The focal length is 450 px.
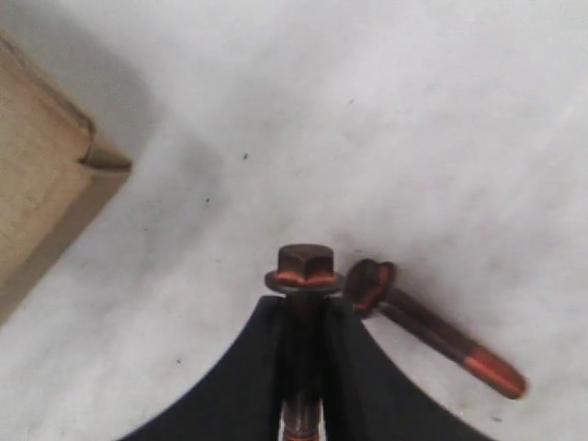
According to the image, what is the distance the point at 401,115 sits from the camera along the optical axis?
16.8 cm

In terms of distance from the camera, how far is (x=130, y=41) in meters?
0.157

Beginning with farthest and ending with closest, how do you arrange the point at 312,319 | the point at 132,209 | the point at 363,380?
the point at 132,209 → the point at 312,319 → the point at 363,380

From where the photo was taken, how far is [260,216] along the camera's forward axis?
0.165 metres

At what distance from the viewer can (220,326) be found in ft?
0.540

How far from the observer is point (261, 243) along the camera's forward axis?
0.165m

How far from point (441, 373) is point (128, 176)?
0.447ft

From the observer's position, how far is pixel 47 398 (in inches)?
6.27

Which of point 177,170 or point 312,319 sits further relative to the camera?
point 177,170

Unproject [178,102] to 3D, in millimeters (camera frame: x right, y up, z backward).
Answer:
(-41, 35, -160)

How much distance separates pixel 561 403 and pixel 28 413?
7.80 inches

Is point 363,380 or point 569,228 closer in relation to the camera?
point 363,380

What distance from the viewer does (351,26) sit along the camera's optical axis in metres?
0.165

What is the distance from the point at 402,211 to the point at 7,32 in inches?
5.91

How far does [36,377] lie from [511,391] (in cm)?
16.8

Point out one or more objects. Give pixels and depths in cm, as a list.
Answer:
- rusty bolt (302,272): 10.9 cm

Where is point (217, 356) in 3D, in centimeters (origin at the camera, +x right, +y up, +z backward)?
(-2.8, -5.7, -16.5)

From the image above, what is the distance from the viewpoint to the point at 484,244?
174 millimetres
